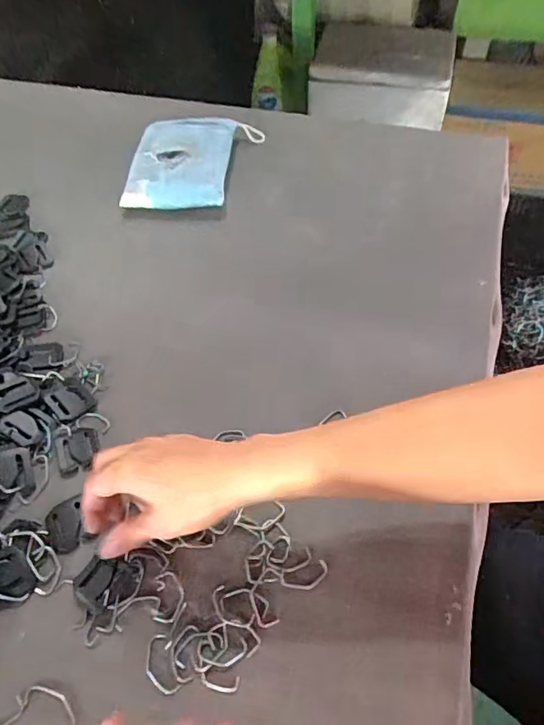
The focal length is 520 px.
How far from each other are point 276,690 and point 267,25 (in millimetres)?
1879

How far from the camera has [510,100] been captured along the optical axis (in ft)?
5.63

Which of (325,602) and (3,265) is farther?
(3,265)

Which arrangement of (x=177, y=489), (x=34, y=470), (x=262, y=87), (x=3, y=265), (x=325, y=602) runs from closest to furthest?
(x=177, y=489)
(x=325, y=602)
(x=34, y=470)
(x=3, y=265)
(x=262, y=87)

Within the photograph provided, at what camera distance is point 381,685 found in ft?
1.03

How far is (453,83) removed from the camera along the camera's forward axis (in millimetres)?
1650

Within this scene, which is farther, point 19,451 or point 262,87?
point 262,87

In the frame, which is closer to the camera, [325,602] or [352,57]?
[325,602]

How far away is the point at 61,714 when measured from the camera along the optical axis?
309 mm

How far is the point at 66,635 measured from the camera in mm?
337

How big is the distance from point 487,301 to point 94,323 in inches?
15.34

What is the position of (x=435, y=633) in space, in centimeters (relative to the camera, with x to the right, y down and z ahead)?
(10.8, 17.9, 33.2)

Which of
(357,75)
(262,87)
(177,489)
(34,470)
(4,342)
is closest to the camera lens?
(177,489)

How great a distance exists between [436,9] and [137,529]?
7.485ft

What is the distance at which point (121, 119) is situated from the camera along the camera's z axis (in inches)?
31.84

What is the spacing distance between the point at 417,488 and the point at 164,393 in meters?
0.24

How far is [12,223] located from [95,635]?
0.47 metres

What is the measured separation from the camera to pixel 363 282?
0.60m

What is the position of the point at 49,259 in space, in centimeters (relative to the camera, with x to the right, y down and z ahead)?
(-24.0, -10.9, 57.4)

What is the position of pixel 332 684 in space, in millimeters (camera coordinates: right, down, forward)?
(38, 203, 314)

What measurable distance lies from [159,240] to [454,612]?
1.544ft

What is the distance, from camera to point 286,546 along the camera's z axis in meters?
0.37

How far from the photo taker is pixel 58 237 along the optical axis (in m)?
0.60
